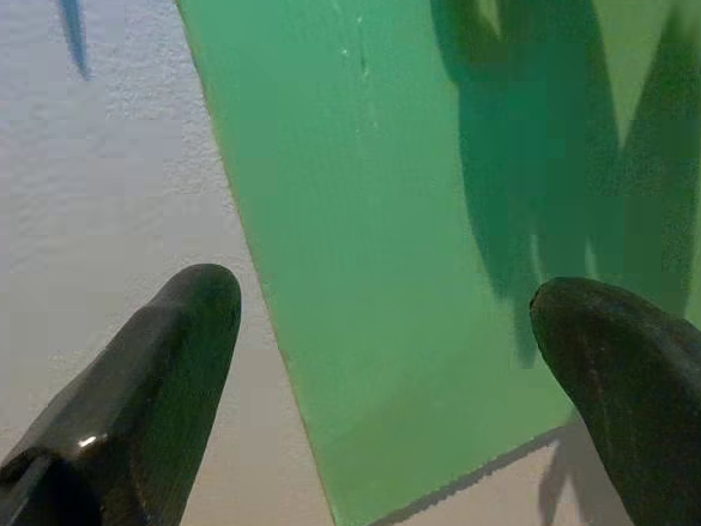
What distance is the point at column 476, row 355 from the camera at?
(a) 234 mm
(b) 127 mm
a
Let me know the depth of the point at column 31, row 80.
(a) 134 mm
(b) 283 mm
a
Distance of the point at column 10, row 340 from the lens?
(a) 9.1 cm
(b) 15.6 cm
b
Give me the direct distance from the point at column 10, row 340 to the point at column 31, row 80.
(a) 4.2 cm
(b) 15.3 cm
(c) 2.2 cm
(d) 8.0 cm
d
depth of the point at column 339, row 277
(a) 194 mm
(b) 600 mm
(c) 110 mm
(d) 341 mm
a
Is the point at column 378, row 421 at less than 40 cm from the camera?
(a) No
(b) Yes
b
